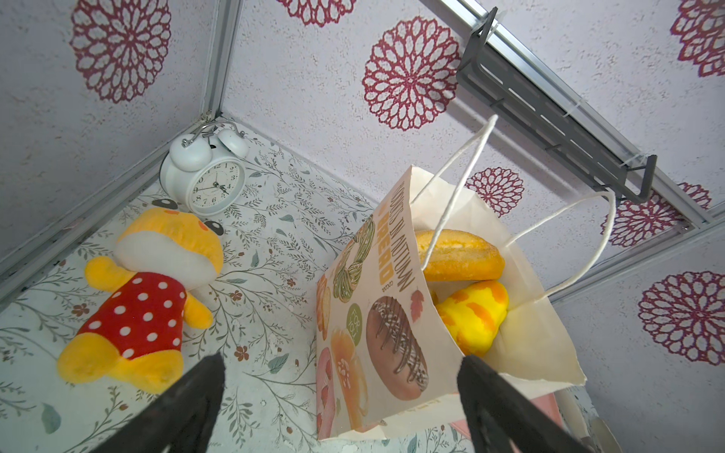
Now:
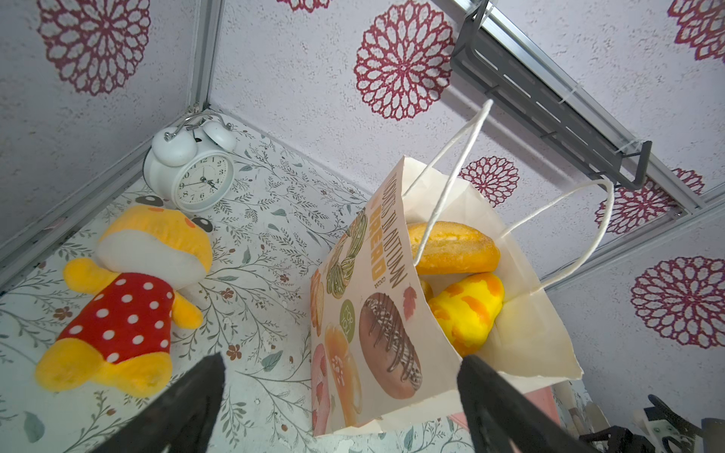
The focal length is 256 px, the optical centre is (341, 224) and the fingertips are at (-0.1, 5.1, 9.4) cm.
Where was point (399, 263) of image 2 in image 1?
[406, 267]
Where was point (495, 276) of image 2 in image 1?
[500, 284]
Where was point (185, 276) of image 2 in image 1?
[197, 277]
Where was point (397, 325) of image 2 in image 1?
[404, 327]
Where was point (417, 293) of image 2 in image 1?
[424, 297]
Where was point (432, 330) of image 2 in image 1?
[439, 331]
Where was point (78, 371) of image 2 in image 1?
[97, 364]
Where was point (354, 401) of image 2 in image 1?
[359, 404]
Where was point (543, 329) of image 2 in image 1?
[547, 336]
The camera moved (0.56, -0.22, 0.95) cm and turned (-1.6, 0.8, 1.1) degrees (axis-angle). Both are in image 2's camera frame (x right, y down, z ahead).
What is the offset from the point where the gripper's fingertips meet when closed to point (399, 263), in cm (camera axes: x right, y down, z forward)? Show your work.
In image 1: (406, 267)
Lens distortion: small
Corrected for the turn = (406, 267) rotated by (1.6, -0.8, -1.1) degrees = (403, 258)
Parallax in y = 258 - 263 = -5 px, too small to triangulate
Estimated depth ≈ 19.4 cm
Right of the camera ≈ 4.4 cm
Down from the camera ≈ 2.8 cm
Offset = (right, down, depth) - fingertips = (4.4, 2.8, 19.4) - (-0.1, 5.1, 9.4) = (4.5, -2.3, 10.0) cm
Between the fingers? no
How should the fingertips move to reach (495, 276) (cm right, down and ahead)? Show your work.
In image 1: (500, 284)
Lens distortion: small
Corrected for the turn = (500, 284) rotated by (1.6, -0.8, -1.1) degrees = (495, 273)
Parallax in y = 273 - 276 = -3 px, too small to triangulate
Estimated depth ≈ 26.2 cm
Right of the camera ≈ 15.9 cm
Down from the camera ≈ 5.1 cm
Offset = (right, down, depth) - fingertips = (15.9, 5.1, 26.2) - (-0.1, 5.1, 9.4) = (16.0, 0.0, 16.8) cm
Between the fingers? no
